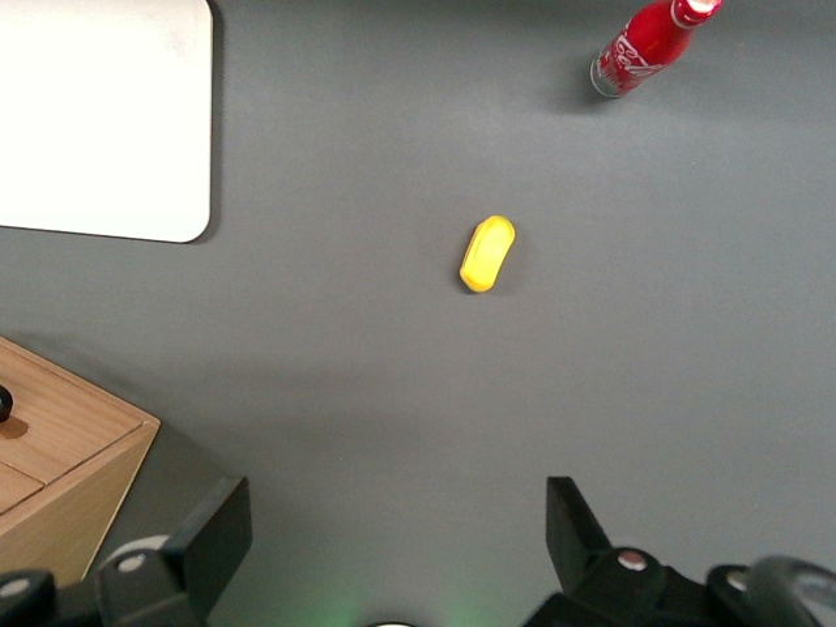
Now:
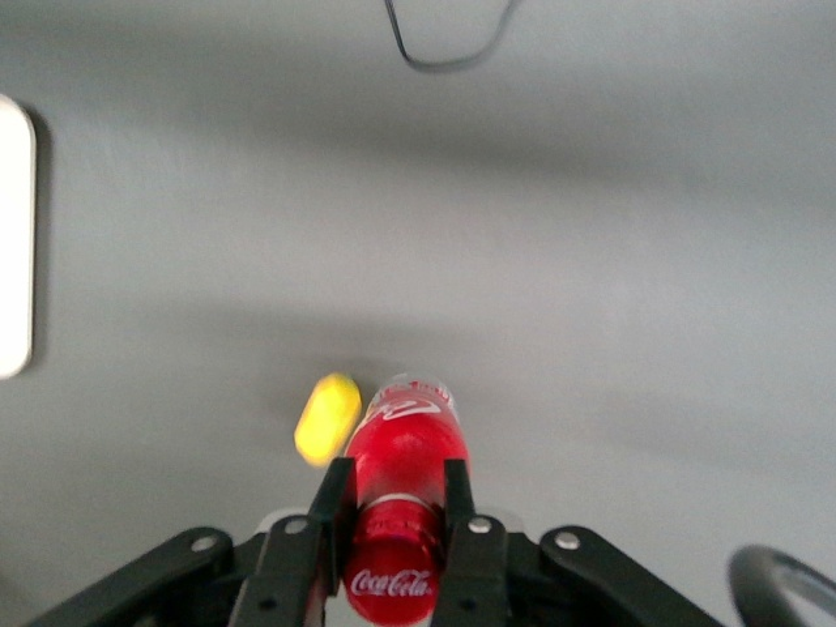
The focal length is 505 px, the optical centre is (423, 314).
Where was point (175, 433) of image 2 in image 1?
[343, 284]
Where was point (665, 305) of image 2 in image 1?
[769, 137]
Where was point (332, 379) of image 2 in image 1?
[492, 216]
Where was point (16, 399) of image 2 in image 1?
[195, 264]
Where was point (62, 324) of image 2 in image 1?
[237, 190]
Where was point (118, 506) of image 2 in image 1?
[290, 357]
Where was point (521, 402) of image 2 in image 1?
[648, 233]
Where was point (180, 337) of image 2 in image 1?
[347, 195]
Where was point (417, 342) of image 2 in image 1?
[558, 185]
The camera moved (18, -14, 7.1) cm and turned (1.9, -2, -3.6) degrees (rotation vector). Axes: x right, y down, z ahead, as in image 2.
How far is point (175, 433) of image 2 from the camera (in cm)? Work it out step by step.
Match in image 1: (343, 284)
Lens distortion: small
Without the rotation = (343, 284) rotated by (-1.9, 2, 3.6) degrees = (363, 296)
Disparity in x = 363 - 175 = 188 px
Pixels from centre = 363 - 423 = -60 px
Depth = (focal length × move right - pixels from centre × move ahead) / disparity = (505 × 18 - (-60) × 7.1) / 188 = (9090 - (-426)) / 188 = 9516 / 188 = 50.6 cm
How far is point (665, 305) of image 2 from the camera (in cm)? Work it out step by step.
Match in image 1: (769, 137)
Lens distortion: small
Without the rotation = (769, 137) rotated by (-1.9, 2, 3.6) degrees = (802, 174)
Disparity in x = 802 - 665 = 137 px
Pixels from centre = 802 - 423 = 379 px
Depth = (focal length × move right - pixels from centre × move ahead) / disparity = (505 × 18 - 379 × 7.1) / 137 = (9090 - 2690.9) / 137 = 6399.1 / 137 = 46.7 cm
